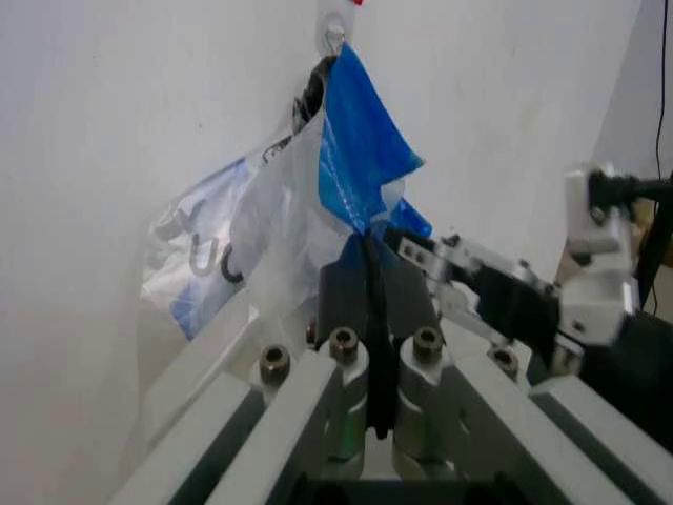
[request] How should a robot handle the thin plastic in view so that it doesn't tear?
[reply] Pinch it gently but firmly and move it slowly, without yanking.
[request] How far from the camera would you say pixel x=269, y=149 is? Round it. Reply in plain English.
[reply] 34 centimeters.
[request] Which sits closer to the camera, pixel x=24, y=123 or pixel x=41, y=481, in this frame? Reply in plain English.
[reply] Pixel x=24, y=123 is in front.
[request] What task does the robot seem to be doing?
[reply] Handling a hanging plastic bag
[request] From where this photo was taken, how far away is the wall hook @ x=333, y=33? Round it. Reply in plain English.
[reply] That's 36 centimeters.
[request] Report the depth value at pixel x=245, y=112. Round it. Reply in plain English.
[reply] The camera is 34 centimeters from pixel x=245, y=112.
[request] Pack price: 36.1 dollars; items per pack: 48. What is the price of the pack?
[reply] The pack costs 36.1 dollars.
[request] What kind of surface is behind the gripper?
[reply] It is a plain, whitish, wall-like surface.
